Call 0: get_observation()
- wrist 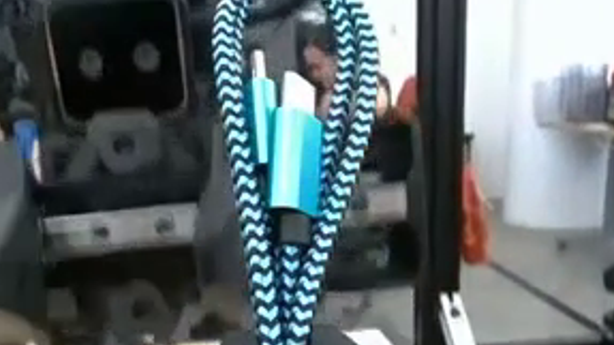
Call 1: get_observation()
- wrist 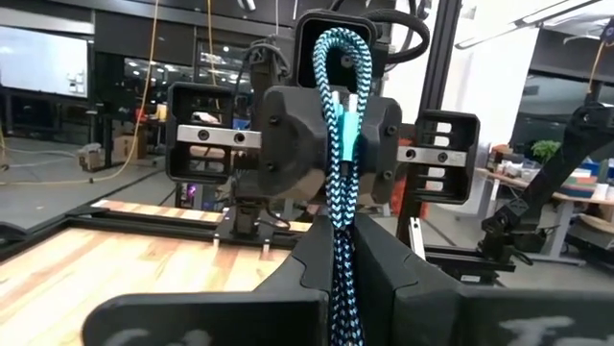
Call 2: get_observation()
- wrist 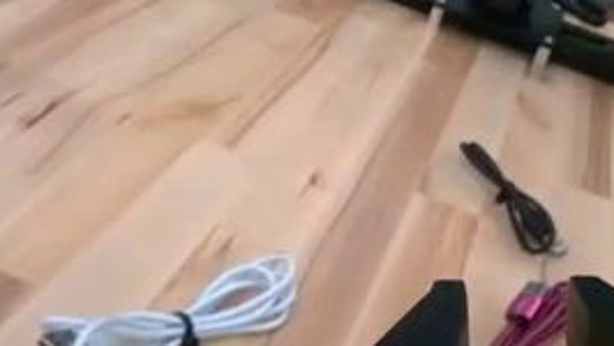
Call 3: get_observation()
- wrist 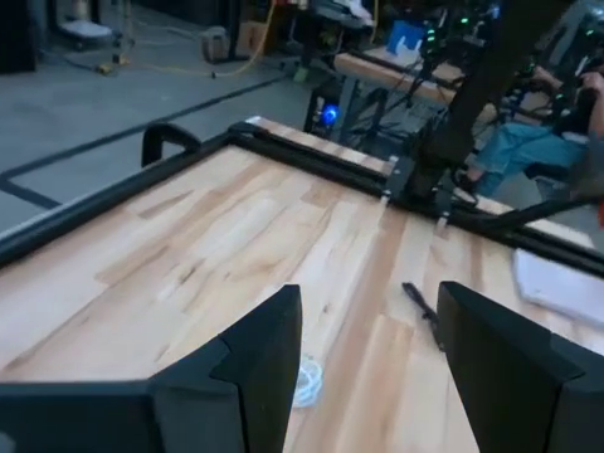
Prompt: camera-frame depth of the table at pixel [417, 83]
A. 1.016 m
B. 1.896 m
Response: B.

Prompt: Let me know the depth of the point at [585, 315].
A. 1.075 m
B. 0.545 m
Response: B.

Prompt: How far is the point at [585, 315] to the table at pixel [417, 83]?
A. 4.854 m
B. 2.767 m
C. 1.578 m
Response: C.

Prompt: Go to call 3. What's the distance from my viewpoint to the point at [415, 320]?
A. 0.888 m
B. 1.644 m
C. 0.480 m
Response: C.

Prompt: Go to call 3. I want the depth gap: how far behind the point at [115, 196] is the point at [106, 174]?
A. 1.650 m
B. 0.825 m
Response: A.

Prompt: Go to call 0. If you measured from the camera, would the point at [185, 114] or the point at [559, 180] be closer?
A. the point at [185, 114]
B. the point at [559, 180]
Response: A.

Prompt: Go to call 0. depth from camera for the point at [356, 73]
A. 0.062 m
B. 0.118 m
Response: B.

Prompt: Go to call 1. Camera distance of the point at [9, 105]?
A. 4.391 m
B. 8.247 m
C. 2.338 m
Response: A.

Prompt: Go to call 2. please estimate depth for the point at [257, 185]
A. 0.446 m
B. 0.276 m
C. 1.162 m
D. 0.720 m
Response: A.

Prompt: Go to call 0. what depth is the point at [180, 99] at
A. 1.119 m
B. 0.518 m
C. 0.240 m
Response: C.

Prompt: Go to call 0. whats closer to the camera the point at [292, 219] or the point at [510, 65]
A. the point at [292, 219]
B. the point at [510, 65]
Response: A.

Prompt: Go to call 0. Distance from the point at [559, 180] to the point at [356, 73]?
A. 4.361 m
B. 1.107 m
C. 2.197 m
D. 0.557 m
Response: A.

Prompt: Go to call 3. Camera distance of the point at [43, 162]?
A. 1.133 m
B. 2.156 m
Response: B.

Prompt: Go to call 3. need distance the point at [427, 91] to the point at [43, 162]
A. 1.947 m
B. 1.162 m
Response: A.

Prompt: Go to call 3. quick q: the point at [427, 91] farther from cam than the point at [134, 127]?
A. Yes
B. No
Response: B.

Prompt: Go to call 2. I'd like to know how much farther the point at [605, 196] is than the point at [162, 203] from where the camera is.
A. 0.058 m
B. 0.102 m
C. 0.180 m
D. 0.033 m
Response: B.

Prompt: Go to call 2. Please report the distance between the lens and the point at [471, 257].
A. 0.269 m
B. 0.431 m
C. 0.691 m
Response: B.

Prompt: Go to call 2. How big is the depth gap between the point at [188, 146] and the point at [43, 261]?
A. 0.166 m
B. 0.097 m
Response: B.

